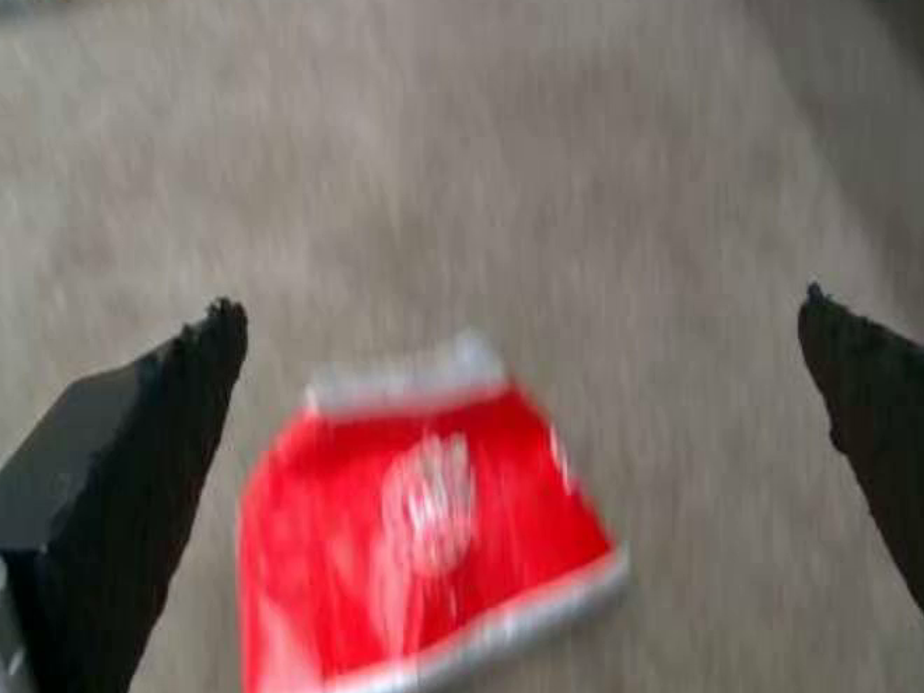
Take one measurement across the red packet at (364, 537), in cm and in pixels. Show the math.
True span: about 14.5 cm
Opposite edges: (240, 597), (559, 446)
Span in pixels = sqrt((559 - 240)^2 + (597 - 446)^2) = 353 px
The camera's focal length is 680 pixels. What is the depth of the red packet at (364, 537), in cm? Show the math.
Distance = focal length * true span / span in pixels = 680 * 14.5 / 353 = 27.9 cm
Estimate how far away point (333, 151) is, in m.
0.47
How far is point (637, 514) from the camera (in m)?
0.33
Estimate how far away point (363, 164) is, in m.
0.47
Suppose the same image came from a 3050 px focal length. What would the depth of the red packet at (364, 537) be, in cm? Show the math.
Distance = focal length * true span / span in pixels = 3050 * 14.5 / 353 = 125.3 cm
